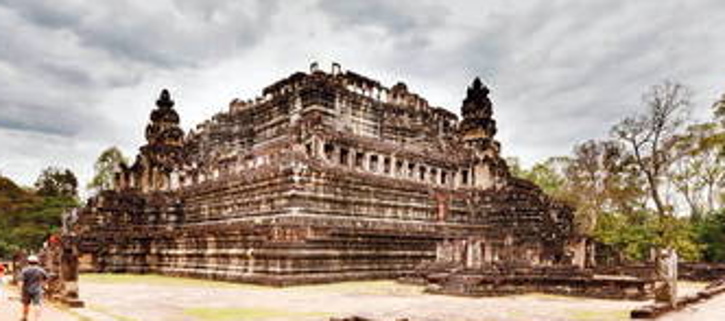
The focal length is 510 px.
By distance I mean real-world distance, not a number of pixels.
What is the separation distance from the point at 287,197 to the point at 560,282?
36.4 ft

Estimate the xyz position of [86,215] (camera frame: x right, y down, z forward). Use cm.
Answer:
(-1572, 306, 2762)

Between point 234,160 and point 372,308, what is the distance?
18.5 m

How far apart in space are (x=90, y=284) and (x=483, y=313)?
14429 mm

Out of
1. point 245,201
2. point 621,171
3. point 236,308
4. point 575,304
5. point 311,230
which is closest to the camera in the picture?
point 236,308

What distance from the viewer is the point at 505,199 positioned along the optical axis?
97.6 ft

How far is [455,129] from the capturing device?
34.0m

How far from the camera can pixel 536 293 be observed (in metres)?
17.8

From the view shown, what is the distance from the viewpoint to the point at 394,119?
30.0 metres

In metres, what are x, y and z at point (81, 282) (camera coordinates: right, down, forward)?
(-11.00, 4.73, 19.06)

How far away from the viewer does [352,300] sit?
1452 cm

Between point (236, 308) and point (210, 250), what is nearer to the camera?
point (236, 308)

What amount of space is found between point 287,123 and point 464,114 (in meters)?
11.6

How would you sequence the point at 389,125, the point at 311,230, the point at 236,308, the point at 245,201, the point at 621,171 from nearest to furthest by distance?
the point at 236,308, the point at 311,230, the point at 245,201, the point at 389,125, the point at 621,171

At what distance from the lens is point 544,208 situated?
1121 inches

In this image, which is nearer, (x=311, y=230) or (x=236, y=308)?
(x=236, y=308)

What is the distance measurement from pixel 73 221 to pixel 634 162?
36.9 m

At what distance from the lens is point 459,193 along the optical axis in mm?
30324

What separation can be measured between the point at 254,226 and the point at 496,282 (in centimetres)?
954

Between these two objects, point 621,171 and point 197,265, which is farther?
point 621,171

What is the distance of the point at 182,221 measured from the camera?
94.3 ft

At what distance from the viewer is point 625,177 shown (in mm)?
38030

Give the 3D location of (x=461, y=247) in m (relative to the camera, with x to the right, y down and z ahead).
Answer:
(3.85, 3.50, 20.88)
